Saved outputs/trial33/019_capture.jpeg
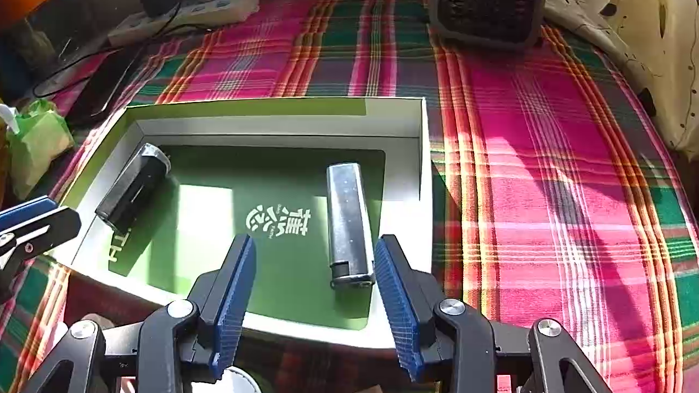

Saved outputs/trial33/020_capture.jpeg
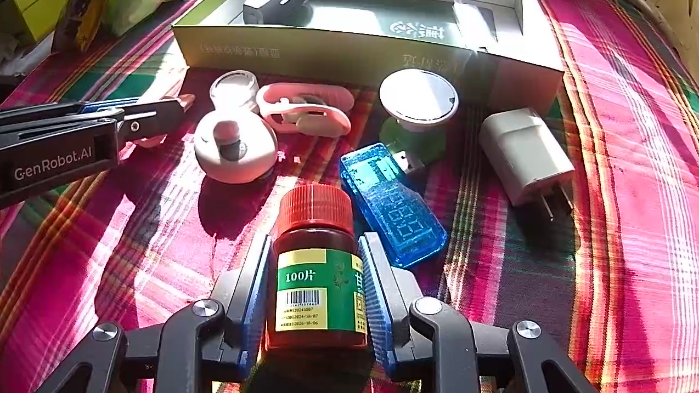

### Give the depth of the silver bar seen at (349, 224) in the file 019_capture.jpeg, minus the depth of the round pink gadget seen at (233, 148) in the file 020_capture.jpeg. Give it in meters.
0.031 m

